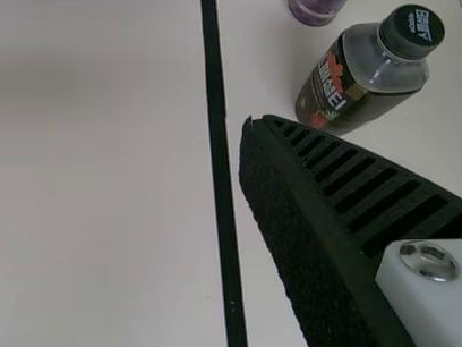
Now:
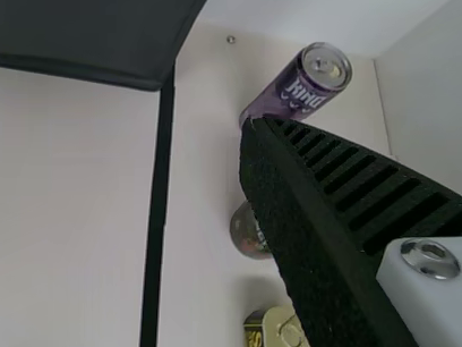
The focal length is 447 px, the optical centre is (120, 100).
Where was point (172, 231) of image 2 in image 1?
[235, 123]
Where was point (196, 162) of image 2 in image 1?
[249, 53]
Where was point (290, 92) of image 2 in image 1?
out of view
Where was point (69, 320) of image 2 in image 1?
[142, 220]
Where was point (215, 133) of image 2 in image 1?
[265, 22]
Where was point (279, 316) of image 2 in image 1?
hidden
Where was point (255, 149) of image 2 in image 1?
on the gripper
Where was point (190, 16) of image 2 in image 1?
out of view
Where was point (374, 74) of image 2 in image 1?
out of view
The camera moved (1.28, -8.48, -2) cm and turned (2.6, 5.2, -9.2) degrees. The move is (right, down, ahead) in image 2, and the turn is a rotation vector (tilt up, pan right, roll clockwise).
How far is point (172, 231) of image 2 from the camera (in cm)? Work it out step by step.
In image 1: (235, 123)
Lens distortion: small
Without the rotation = (235, 123) rotated by (-2.6, -5.2, 9.2) degrees = (187, 157)
Disparity in y = 157 − 231 = -74 px
Pixels from centre = 157 − 100 = 57 px
Depth = (focal length × move down − pixels from centre × move ahead) / disparity = (447 × (-8.48) − 57 × (-2)) / (-74) = (-3790.56 − (-114)) / (-74) = -3676.56 / (-74) = 49.7 cm
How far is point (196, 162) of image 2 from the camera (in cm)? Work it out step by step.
In image 1: (249, 53)
Lens distortion: small
Without the rotation = (249, 53) rotated by (-2.6, -5.2, 9.2) degrees = (210, 92)
Disparity in y = 92 − 162 = -70 px
Pixels from centre = 92 − 100 = -8 px
Depth = (focal length × move down − pixels from centre × move ahead) / disparity = (447 × (-8.48) − (-8) × (-2)) / (-70) = (-3790.56 − 16) / (-70) = -3806.56 / (-70) = 54.4 cm
